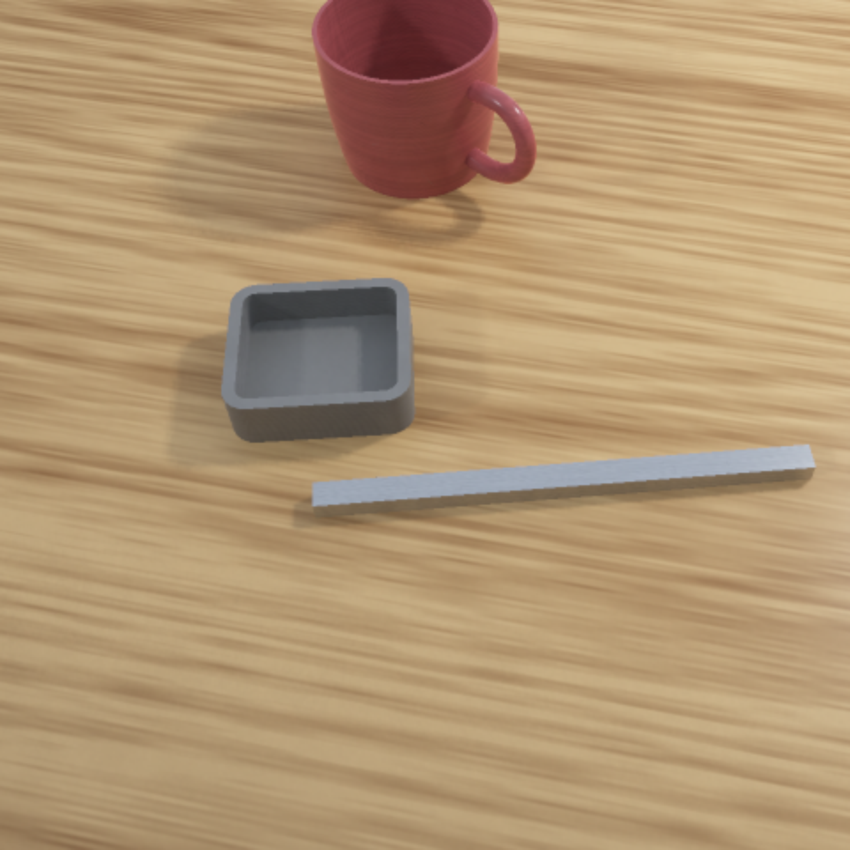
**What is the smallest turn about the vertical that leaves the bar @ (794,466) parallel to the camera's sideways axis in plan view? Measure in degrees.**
2

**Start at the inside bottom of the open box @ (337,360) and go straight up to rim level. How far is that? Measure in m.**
0.02

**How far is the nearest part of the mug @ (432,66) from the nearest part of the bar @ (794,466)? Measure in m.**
0.15

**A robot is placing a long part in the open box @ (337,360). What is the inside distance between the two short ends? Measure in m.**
0.07

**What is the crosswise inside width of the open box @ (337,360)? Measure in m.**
0.06

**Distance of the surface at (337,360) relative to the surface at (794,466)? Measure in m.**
0.20

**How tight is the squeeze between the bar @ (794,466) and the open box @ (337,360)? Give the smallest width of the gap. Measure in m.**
0.03

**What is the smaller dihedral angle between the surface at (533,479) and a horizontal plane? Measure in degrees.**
1

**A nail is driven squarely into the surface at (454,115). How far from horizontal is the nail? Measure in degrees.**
3

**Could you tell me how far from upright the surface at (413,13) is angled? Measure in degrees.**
2

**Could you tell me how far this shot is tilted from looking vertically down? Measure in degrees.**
37

